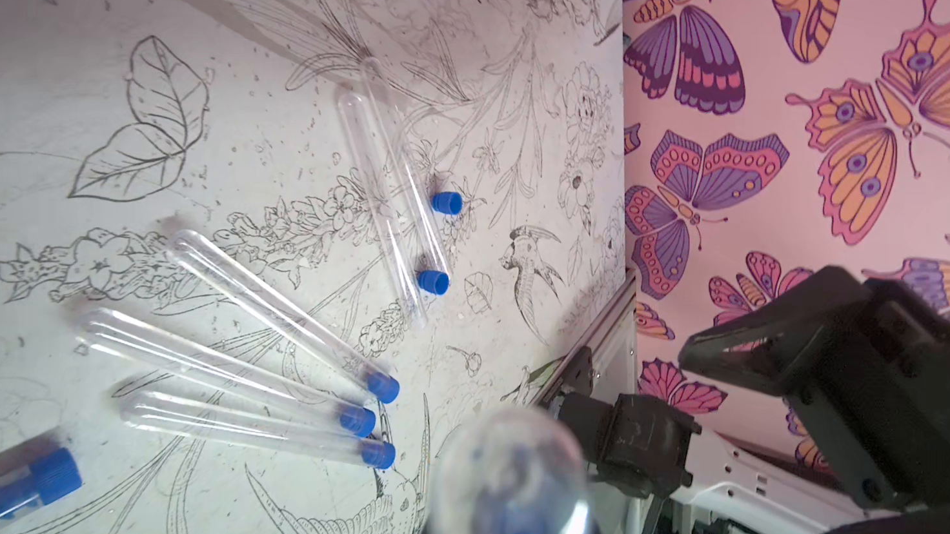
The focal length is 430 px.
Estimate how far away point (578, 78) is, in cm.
50.2
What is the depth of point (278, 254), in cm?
22.7
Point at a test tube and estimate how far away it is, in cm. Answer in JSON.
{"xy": [110, 331], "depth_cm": 17.3}
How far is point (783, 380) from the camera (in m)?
0.205
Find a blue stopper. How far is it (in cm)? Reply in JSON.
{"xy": [432, 280], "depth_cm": 30.3}
